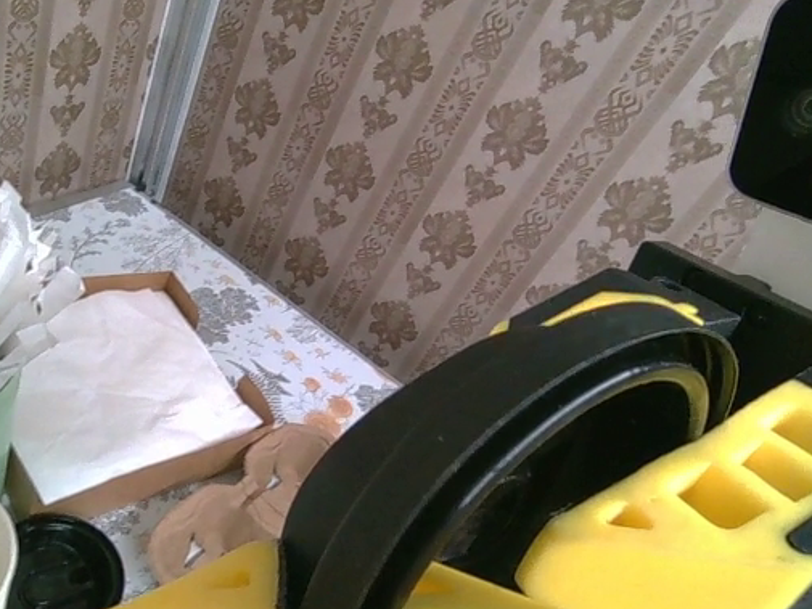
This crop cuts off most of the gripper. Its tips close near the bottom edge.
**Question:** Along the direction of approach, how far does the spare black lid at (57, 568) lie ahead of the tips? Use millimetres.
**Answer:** The spare black lid at (57, 568): 244 mm.

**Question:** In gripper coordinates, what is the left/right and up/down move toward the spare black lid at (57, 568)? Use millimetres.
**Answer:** It's 180 mm to the left and 243 mm down.

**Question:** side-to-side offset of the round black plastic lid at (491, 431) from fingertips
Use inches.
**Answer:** My estimate is 0.6 in to the right.

